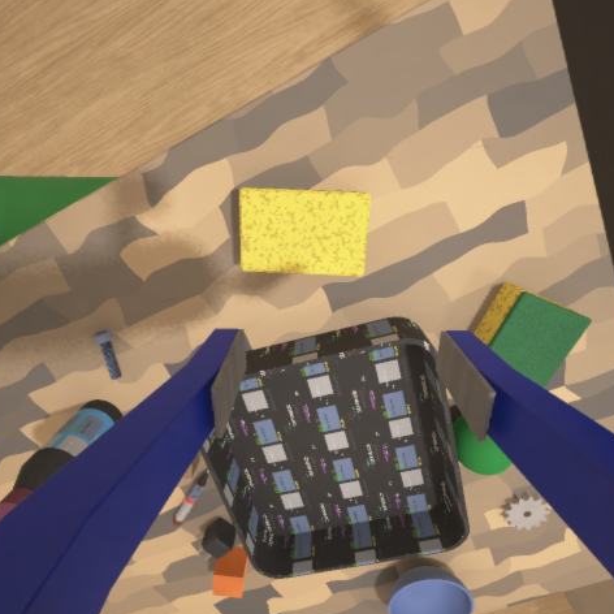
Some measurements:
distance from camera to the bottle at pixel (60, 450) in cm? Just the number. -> 30.1
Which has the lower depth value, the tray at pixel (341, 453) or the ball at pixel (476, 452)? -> ball
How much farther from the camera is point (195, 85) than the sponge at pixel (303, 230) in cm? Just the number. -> 69.9
